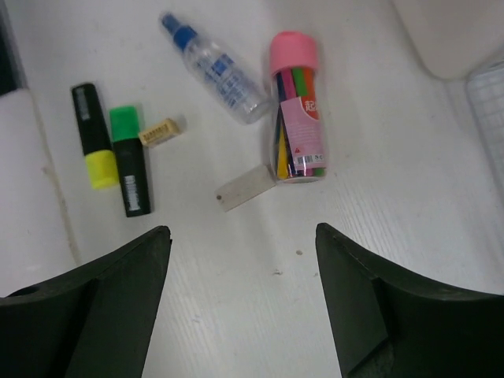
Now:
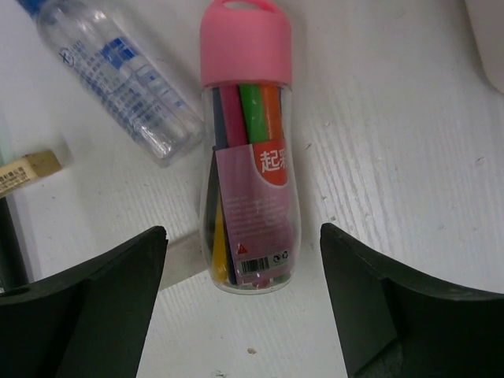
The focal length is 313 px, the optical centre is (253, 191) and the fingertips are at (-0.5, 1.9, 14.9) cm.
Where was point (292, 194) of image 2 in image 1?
[322, 127]
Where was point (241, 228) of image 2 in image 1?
[296, 139]
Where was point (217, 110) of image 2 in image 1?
[280, 83]
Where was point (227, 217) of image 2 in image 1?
[288, 134]
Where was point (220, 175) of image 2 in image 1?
[284, 113]
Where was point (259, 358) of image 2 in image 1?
[304, 259]
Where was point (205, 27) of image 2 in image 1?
[273, 44]
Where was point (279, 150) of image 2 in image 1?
[314, 101]
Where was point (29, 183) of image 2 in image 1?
[163, 139]
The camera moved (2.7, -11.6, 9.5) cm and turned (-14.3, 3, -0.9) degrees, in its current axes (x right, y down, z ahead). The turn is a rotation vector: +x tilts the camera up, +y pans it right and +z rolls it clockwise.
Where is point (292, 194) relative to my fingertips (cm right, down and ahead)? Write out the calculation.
Match in image 1: (322, 127)
Lens distortion: small
With the camera's turn undone = (322, 127) rotated by (14.3, -3, 0.9) degrees = (312, 42)
Parallax in y = 42 - 194 = -152 px
Pixels from centre = 42 - 191 = -149 px
Depth = (focal length * move down - pixels from centre * move ahead) / parallax = (313 * (-11.6) - (-149) * 9.5) / (-152) = (-3630.8 - (-1415.5)) / (-152) = -2215.3 / (-152) = 14.6 cm
Right of the camera = (x - centre x) * depth / focal length = (292 - 253) * 14.6 / 313 = 1.8 cm
Down from the camera = (y - centre y) * depth / focal length = (194 - 191) * 14.6 / 313 = 0.1 cm
From the fingertips = (right, down, depth) - fingertips = (1.8, 0.1, 14.6) - (-0.5, 1.9, 14.9) = (2.3, -1.8, -0.3) cm
Between the fingers? maybe
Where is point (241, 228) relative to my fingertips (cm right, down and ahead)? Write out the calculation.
Match in image 1: (296, 139)
Lens distortion: small
With the camera's turn undone = (296, 139) rotated by (14.3, -3, 0.9) degrees = (283, 55)
Parallax in y = 55 - 228 = -173 px
Pixels from centre = 55 - 191 = -136 px
Depth = (focal length * move down - pixels from centre * move ahead) / parallax = (313 * (-11.6) - (-136) * 9.5) / (-173) = (-3630.8 - (-1292)) / (-173) = -2338.8 / (-173) = 13.5 cm
Right of the camera = (x - centre x) * depth / focal length = (241 - 253) * 13.5 / 313 = -0.5 cm
Down from the camera = (y - centre y) * depth / focal length = (228 - 191) * 13.5 / 313 = 1.6 cm
From the fingertips = (right, down, depth) - fingertips = (-0.5, 1.6, 13.5) - (-0.5, 1.9, 14.9) = (0.0, -0.3, -1.4) cm
Between the fingers? maybe
